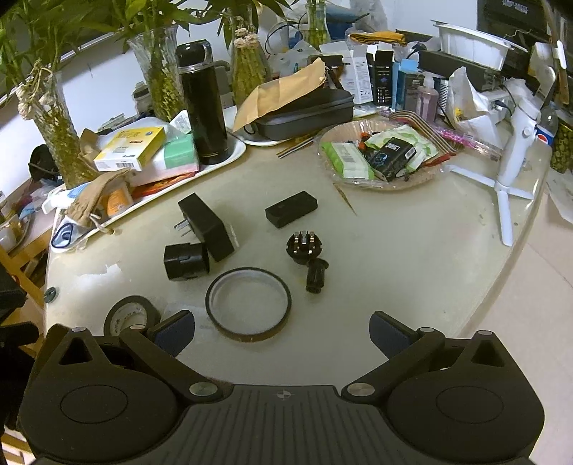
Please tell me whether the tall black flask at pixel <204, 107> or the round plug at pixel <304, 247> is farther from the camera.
The tall black flask is the more distant one.

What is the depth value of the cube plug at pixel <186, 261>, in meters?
Roughly 0.288 m.

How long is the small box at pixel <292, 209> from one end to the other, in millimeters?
I'd guess 73 mm.

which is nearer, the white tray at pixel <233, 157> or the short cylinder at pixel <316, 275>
The short cylinder sits closer.

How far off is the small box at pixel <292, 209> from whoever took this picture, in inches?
14.3 in from the camera.

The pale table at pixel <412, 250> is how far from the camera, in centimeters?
The camera is 31.1 cm from the pale table at pixel <412, 250>.

